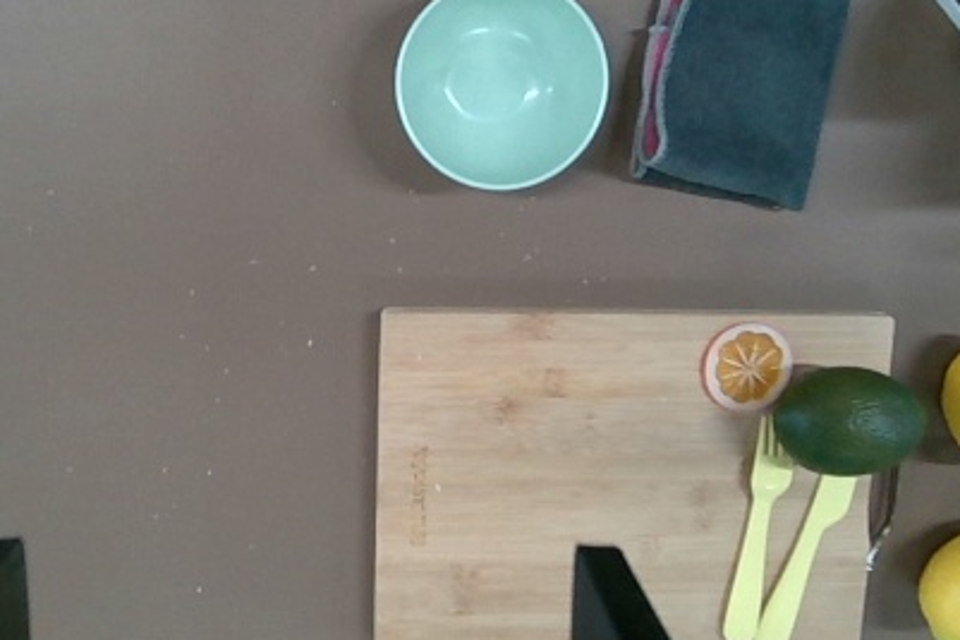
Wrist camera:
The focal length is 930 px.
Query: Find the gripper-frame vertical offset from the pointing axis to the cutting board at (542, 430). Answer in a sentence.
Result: Go 11.7 centimetres down.
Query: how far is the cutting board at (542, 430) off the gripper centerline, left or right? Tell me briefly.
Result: Something like 12.5 centimetres right.
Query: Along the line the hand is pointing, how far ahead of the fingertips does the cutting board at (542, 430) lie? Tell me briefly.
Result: 41.5 centimetres or so.
